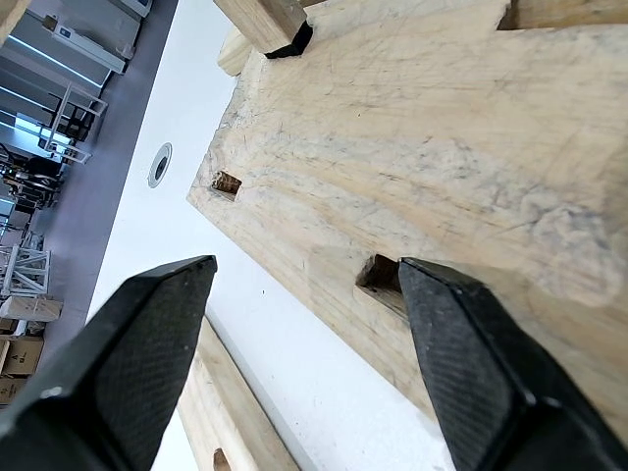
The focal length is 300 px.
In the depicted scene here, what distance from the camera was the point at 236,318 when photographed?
6.82 inches

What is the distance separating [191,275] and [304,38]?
14.8 centimetres

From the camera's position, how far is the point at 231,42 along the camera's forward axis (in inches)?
8.73

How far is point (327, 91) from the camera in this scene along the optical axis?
141 millimetres

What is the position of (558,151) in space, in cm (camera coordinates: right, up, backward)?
(6.6, 2.7, -8.0)

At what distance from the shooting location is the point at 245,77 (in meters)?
0.202

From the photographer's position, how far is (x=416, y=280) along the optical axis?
0.257 feet

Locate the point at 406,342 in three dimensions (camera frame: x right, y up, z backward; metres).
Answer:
(0.029, -0.029, -0.092)

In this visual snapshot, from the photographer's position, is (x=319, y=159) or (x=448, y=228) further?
(x=319, y=159)

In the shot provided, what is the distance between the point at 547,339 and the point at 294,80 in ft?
0.523

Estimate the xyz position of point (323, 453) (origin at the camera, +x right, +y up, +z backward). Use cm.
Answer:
(0.4, -8.0, -11.7)

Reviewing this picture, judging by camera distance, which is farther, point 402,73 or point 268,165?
point 268,165

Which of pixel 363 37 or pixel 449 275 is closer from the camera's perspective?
pixel 449 275

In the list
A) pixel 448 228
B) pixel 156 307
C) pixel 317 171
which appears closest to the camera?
pixel 156 307

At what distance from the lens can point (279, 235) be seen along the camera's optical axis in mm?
140

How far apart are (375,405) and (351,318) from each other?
33 millimetres

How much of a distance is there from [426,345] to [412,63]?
10.3 centimetres

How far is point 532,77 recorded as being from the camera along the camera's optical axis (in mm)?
87

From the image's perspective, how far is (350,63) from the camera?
0.135m

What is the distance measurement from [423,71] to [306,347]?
12.1 cm

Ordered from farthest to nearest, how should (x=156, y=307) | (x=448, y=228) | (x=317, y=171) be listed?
(x=317, y=171) > (x=448, y=228) > (x=156, y=307)

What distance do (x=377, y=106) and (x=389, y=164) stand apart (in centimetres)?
2.7

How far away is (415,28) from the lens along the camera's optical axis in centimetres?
11.6
